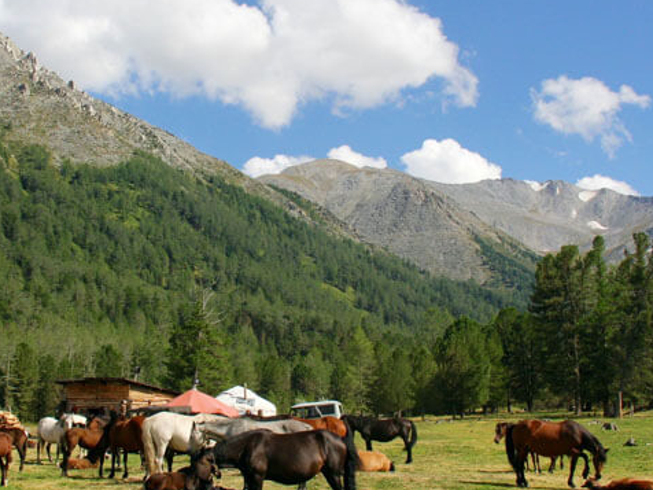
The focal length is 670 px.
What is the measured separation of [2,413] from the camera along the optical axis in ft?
92.8

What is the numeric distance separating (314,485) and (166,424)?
5.15 metres

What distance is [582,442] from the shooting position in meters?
21.1

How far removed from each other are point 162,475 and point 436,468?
40.3ft

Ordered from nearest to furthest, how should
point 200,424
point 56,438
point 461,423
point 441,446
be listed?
1. point 200,424
2. point 56,438
3. point 441,446
4. point 461,423

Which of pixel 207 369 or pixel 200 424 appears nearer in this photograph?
pixel 200 424

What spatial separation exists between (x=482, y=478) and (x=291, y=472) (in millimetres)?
11440

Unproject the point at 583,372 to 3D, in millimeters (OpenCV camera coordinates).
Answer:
(24076, 12174, 66748)

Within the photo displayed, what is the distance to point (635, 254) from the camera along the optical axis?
70.9 metres

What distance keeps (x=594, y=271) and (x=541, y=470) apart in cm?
4696

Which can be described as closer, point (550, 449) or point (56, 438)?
point (550, 449)

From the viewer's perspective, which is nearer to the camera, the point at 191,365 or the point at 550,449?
the point at 550,449

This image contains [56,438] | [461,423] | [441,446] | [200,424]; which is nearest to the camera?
[200,424]

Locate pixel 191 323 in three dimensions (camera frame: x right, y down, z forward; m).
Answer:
(-15.13, 8.73, 73.46)

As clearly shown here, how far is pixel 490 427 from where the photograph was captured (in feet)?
187

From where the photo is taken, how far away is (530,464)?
28.6m

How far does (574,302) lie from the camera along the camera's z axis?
6845 centimetres

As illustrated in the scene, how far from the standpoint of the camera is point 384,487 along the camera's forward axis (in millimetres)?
20509

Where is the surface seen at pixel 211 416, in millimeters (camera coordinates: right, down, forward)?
(-4033, 5995, 23088)

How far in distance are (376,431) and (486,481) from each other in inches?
364

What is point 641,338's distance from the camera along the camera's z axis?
61.9 metres

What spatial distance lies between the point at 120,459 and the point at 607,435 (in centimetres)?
2787

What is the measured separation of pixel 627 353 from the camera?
6207 centimetres
